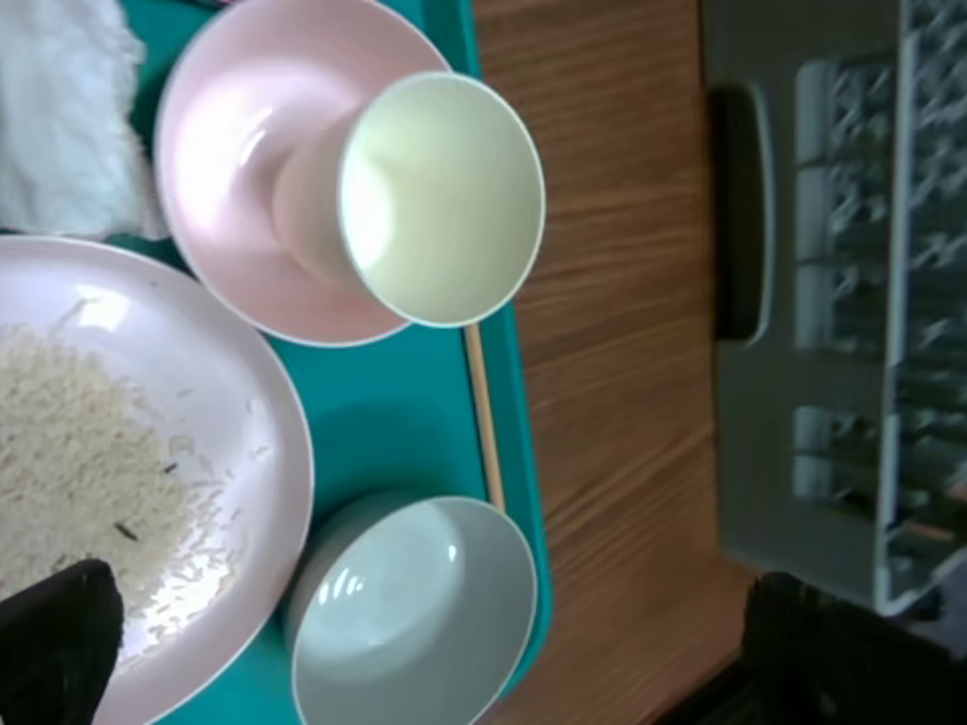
> So if I just push forward from here, do I pass within 0.04 meters of the cup at column 407, row 194? Return a boolean.
True
> How do I get my jaws over to the saucer at column 287, row 61? Need all three directions. Roughly is fine.
0.05 meters to the left; 0.07 meters up; 0.19 meters forward.
> Say the depth of the cup at column 407, row 194. Roughly is fine.
Roughly 0.27 meters.
